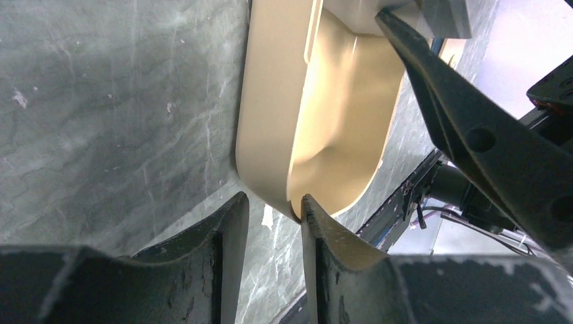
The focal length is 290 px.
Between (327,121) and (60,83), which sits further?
(327,121)

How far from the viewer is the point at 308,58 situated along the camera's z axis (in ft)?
0.37

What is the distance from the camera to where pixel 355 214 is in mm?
321

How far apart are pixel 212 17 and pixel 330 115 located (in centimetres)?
11.0

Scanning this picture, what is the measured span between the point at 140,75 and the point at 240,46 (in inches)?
1.95

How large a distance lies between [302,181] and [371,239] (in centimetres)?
23.8

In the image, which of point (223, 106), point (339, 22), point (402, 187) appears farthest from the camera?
point (402, 187)

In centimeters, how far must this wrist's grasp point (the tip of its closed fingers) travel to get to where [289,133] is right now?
4.1

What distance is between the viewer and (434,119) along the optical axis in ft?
0.49

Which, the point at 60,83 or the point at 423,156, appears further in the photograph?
the point at 423,156

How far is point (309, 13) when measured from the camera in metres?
0.11

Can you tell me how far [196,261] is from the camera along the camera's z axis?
0.07 metres

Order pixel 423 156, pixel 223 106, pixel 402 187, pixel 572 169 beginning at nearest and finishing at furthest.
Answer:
pixel 572 169 < pixel 223 106 < pixel 402 187 < pixel 423 156

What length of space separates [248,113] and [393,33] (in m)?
0.07

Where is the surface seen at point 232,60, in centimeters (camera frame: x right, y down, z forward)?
(-2.5, -4.9, 13.8)

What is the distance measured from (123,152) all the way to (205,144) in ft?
0.12

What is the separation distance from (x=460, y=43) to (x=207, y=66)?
1.172 ft

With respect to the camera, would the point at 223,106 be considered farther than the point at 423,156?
No

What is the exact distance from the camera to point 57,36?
0.288 feet

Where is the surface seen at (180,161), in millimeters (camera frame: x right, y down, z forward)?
(-49, -1, 134)

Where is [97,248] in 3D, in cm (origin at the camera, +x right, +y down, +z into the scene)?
(-7.7, 3.5, 11.8)

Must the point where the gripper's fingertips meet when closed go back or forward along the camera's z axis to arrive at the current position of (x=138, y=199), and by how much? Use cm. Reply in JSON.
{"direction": "back", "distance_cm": 2.4}

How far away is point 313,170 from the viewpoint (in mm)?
207

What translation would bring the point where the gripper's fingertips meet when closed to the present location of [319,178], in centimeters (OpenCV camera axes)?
(2.9, -0.7, 5.4)

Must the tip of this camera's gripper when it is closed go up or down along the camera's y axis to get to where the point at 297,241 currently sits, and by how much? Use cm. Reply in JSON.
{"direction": "down", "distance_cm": 4.8}

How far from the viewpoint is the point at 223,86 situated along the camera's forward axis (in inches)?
5.45

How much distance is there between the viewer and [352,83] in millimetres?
205
